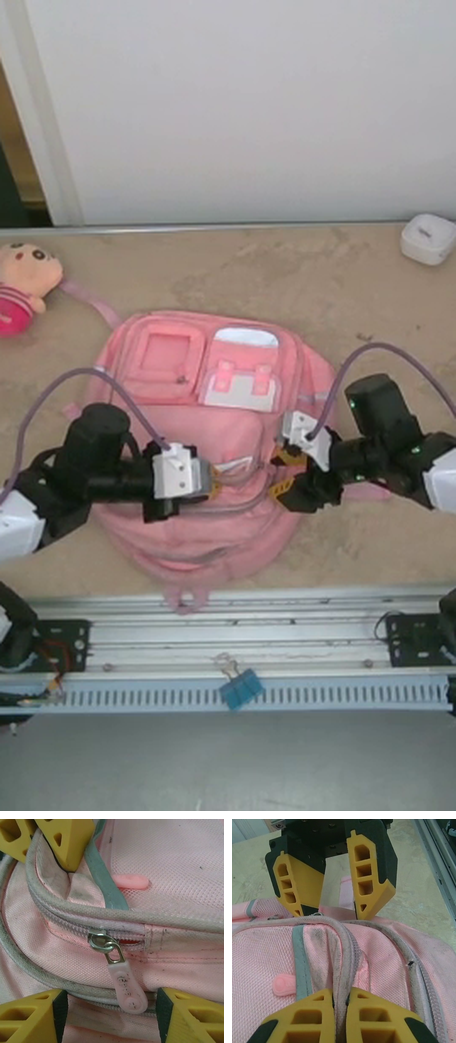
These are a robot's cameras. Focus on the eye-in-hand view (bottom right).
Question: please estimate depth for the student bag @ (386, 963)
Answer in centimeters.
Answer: 10.0 centimeters.

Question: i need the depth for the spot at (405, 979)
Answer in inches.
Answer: 3.7 inches.

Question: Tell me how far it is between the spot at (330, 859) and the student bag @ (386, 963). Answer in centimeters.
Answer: 34.9 centimeters.

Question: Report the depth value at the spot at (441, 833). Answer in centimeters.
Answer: 35.4 centimeters.

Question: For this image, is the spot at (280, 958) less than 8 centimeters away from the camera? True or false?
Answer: False.

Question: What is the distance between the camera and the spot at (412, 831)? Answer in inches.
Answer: 15.1 inches.

